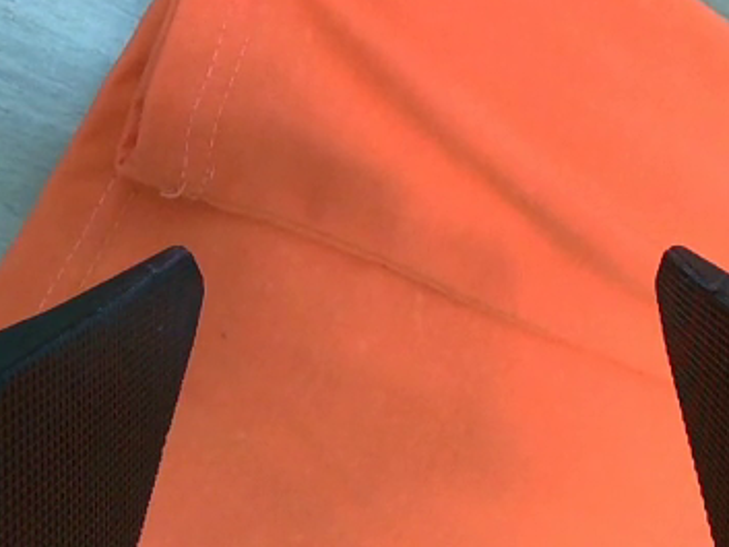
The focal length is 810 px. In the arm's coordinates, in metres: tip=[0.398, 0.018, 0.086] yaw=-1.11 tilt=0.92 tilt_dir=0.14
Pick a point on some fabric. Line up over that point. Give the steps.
Fabric: at (426, 122)
Going straight down, the gripper lands at: (335, 232)
Error right in the image ≈ 0.025 m
Error up in the image ≈ 0.029 m
Image right, in the arm's axes = (cos(yaw), sin(yaw)) = (cos(-1.11), sin(-1.11)) = (0.445, -0.896)
Image up, in the arm's axes = (-sin(yaw), cos(yaw)) = (0.896, 0.445)
Move = error right × image right + error up × image up = 0.025 × (0.445, -0.896) + 0.029 × (0.896, 0.445) = (0.037, -0.009) m
Target = tip + move = (0.398, 0.018) + (0.037, -0.009) = (0.435, 0.009) m
Distance to move = √(0.037² + (-0.009)²) = 0.038 m
Lined up to begin with (within 0.02 m)? 0.038 ≥ 0.02, so no
